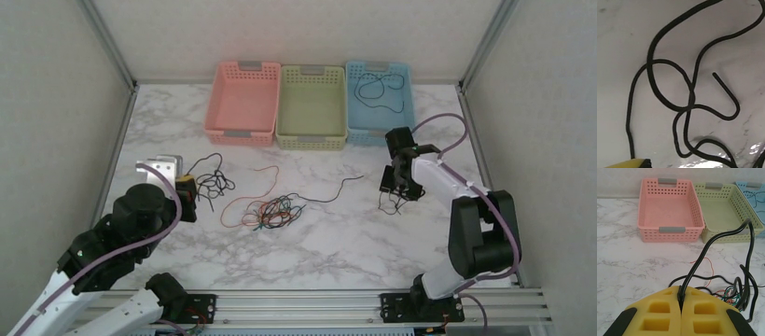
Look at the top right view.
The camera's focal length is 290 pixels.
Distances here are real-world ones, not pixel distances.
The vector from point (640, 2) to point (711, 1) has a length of 1.2 in.
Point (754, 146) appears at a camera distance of 5.4 in.
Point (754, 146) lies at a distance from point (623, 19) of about 3.3 in.
